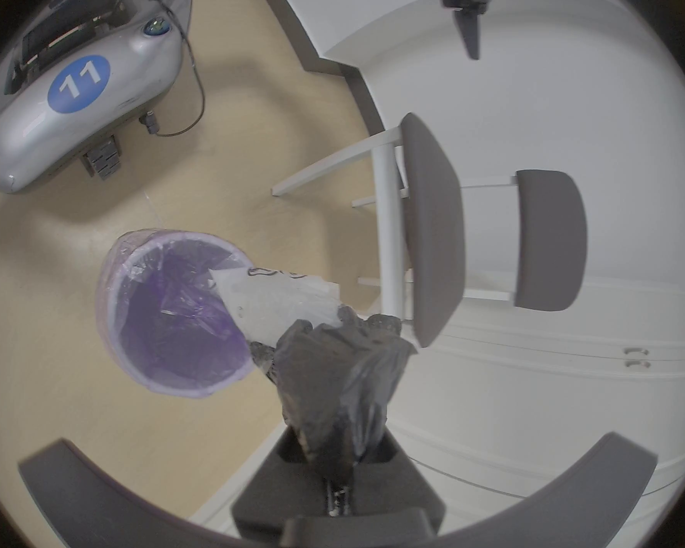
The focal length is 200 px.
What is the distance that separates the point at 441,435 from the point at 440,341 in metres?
0.310

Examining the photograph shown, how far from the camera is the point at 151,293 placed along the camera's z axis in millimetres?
204

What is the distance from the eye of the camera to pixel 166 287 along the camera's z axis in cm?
23.1

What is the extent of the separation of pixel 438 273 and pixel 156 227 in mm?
581

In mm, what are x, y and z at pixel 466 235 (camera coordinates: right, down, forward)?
(659, -206, 963)

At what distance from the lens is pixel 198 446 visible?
0.363m

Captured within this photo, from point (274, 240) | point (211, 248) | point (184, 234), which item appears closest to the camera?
point (184, 234)

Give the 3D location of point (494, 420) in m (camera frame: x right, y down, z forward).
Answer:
(0.381, 0.353, 0.347)

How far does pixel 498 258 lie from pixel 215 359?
1.244 m

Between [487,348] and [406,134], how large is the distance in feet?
2.032

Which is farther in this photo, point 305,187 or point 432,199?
point 305,187

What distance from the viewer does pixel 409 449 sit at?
37.9cm

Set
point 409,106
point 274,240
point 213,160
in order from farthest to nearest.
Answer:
point 409,106 > point 274,240 > point 213,160

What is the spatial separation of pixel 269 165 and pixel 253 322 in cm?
58.3

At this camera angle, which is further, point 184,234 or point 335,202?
point 335,202

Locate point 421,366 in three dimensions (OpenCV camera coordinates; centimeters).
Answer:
(25.1, 29.0, 57.3)

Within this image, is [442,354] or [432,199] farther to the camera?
[442,354]

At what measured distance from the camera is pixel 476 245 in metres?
0.956

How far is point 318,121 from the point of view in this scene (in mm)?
676

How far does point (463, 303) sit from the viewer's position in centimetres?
71.1

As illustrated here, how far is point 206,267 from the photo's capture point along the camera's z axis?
253 mm

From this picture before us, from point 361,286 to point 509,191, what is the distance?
82.0 centimetres

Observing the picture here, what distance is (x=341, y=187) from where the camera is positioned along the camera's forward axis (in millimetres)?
782
